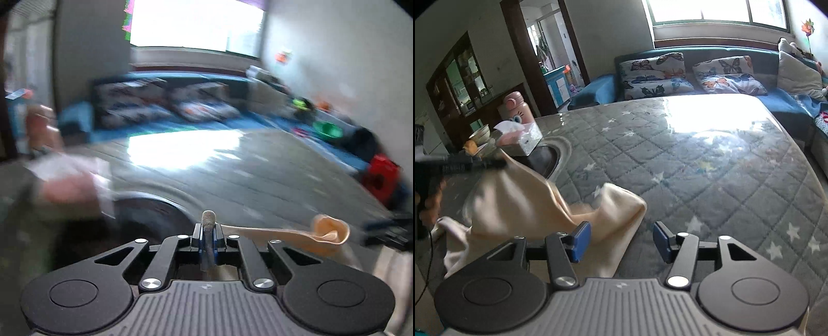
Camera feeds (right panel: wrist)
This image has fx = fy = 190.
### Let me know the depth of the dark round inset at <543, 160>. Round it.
0.40 meters

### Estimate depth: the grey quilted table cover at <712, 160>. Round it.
0.27 meters

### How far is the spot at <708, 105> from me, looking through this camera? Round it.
0.42 meters

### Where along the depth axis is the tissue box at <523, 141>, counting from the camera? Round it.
0.44 meters

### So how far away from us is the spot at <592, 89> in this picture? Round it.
1.34 meters

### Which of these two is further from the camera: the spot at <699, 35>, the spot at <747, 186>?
The spot at <699, 35>

